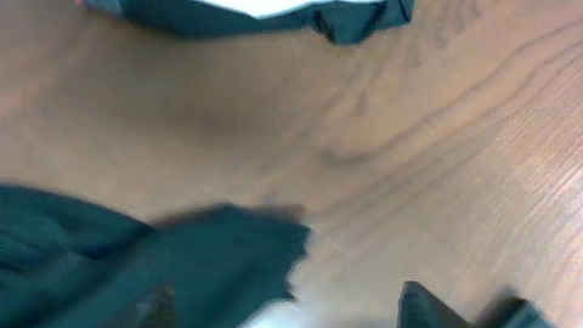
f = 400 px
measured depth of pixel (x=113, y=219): 307 millimetres
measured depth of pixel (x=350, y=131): 350 millimetres
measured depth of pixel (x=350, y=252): 332 millimetres
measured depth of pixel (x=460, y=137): 365 millimetres
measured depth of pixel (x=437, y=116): 366 millimetres
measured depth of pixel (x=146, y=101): 329 millimetres
